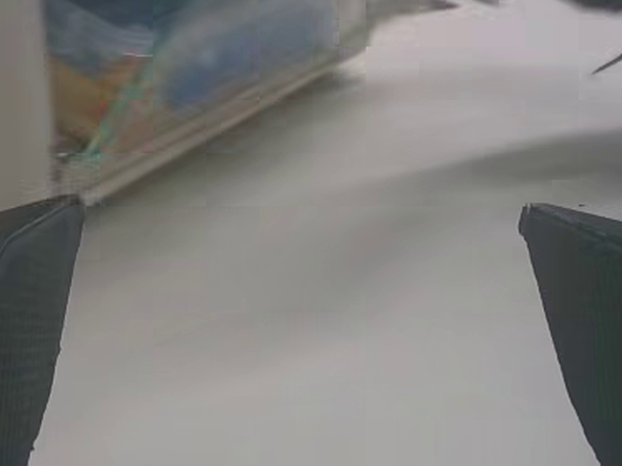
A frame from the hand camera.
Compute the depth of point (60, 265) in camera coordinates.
Estimated at 8.8 cm.
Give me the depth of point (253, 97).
34.2 cm or so.
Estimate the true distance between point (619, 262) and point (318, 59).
~32.2 cm
